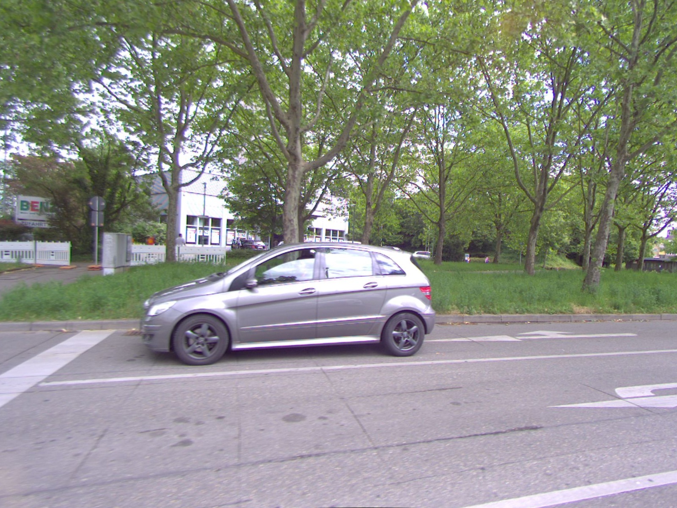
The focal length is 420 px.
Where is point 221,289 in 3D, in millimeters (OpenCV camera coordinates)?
(-1477, 439, 5446)

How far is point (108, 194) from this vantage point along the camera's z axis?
23584mm

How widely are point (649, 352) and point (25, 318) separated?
10.2m

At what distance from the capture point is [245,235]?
1906 inches

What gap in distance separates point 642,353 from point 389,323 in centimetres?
411

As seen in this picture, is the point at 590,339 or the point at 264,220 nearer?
the point at 590,339

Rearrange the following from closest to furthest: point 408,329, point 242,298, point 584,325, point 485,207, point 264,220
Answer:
point 242,298, point 408,329, point 584,325, point 264,220, point 485,207

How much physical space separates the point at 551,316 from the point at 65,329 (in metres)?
9.92

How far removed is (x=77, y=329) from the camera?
7.21 meters

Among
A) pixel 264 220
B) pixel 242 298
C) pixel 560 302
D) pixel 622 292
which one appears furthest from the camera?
pixel 264 220

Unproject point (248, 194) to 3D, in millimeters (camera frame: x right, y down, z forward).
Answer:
(-6551, -4219, 31057)

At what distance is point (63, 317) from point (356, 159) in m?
6.76

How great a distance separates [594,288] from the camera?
1134cm

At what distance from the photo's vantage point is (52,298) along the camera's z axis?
7.87 meters

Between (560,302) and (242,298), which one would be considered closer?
(242,298)

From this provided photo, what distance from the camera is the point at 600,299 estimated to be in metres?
10.8

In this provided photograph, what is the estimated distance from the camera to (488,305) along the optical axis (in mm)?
9564

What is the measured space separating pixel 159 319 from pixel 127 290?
5070 millimetres

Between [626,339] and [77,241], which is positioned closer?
[626,339]

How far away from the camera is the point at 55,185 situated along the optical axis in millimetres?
23679

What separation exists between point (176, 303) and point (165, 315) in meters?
0.18

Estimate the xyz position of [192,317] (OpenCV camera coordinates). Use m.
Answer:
(-1.80, 0.76, 5.33)

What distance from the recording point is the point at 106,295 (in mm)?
7942
